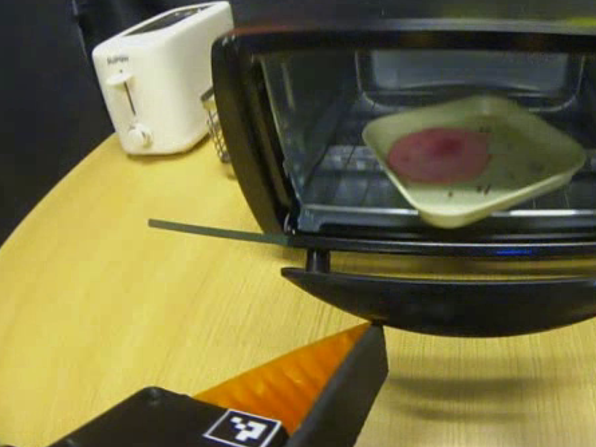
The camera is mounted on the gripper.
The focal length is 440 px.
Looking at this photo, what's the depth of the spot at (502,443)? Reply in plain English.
The camera is 186 millimeters from the spot at (502,443).
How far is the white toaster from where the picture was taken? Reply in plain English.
424 millimeters from the camera.
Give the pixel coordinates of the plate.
(474,158)
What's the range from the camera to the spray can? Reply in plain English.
This image doesn't seem to have a spray can in it.
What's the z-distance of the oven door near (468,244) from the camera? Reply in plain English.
About 259 millimeters from the camera.
